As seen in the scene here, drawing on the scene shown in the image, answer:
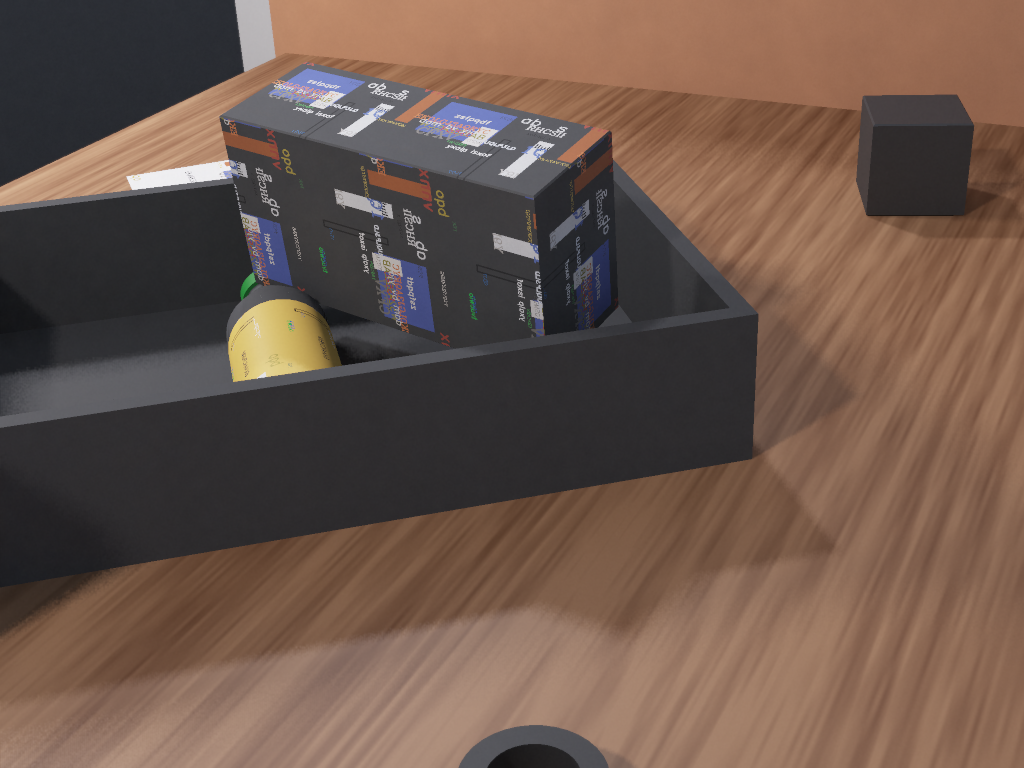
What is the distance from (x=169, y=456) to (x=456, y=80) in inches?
27.52

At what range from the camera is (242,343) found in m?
0.69

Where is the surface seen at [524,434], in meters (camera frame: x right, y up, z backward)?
(0.005, -0.022, -0.634)

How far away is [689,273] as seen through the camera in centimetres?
68.8

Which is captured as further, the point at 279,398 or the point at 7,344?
the point at 7,344

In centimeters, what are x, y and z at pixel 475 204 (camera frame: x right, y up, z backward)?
(-1.6, 8.0, -64.0)

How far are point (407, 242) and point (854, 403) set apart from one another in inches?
9.21

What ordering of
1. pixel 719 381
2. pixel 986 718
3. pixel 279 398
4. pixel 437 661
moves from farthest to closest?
pixel 719 381, pixel 279 398, pixel 437 661, pixel 986 718

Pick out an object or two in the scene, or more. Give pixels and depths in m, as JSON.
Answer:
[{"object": "block", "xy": [914, 155], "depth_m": 0.901}]

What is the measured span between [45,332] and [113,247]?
63mm

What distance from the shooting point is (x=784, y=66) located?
112.2 cm

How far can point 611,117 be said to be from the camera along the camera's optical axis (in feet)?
3.68

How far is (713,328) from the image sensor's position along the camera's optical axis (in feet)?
2.08

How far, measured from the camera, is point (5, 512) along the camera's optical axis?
0.59 meters

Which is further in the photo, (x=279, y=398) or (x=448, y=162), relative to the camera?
(x=448, y=162)

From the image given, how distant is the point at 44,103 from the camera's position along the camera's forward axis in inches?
173.78

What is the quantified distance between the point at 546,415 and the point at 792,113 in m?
0.57

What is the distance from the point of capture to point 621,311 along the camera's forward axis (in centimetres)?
80.8
